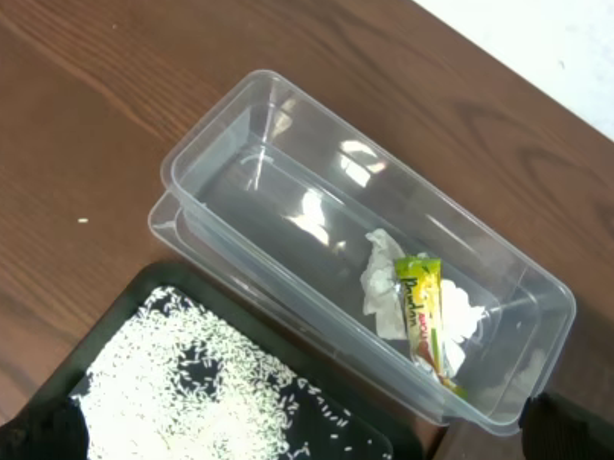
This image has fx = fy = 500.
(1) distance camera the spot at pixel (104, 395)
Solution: approximately 0.381 m
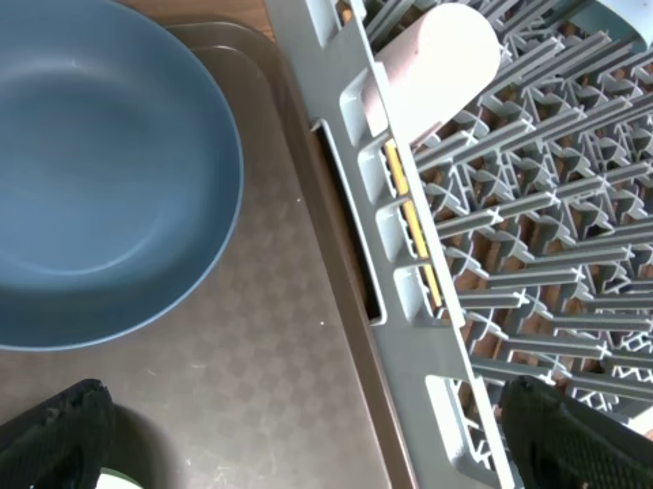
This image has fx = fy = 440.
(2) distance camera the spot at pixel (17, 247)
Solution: approximately 0.252 m
